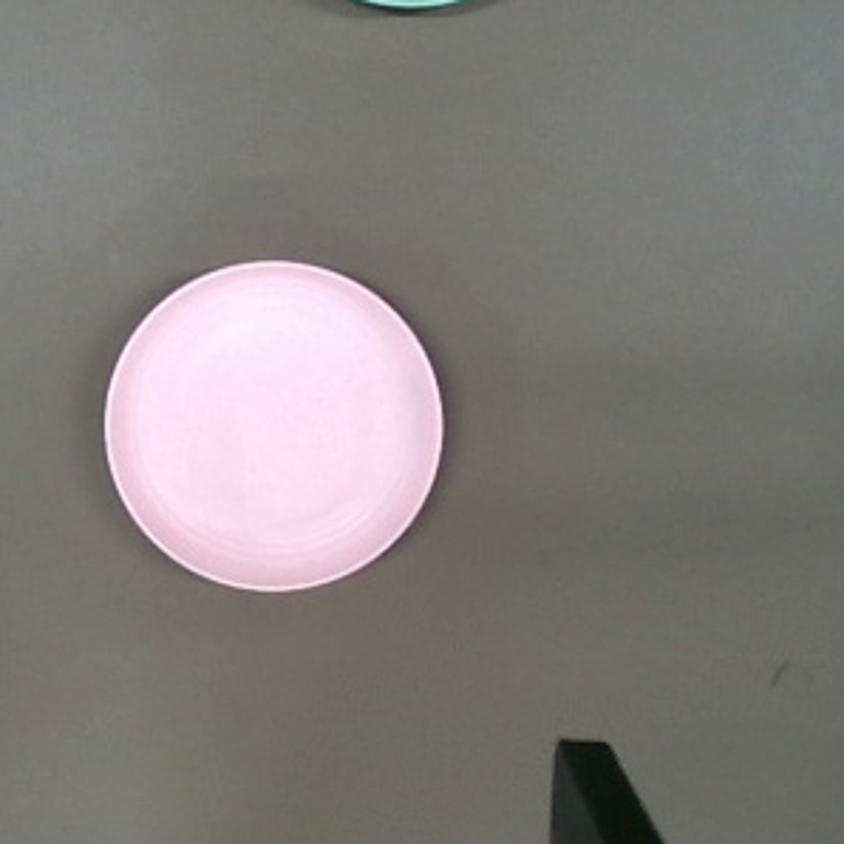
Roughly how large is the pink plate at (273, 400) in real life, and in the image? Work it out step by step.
Real span ≈ 19.8 cm
Edge pixels: (106, 426), (440, 426)
Span in pixels = 440 − 106 = 334 px
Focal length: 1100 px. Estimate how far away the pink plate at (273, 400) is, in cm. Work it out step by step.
Depth = focal length × real span / span in pixels = 1100 × 19.8 / 334 = 65.2 cm
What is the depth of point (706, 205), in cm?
65.1
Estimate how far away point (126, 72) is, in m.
0.64
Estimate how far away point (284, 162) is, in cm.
64.6
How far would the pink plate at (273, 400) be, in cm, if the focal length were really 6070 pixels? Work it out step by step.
Depth = focal length × real span / span in pixels = 6070 × 19.8 / 334 = 359.8 cm
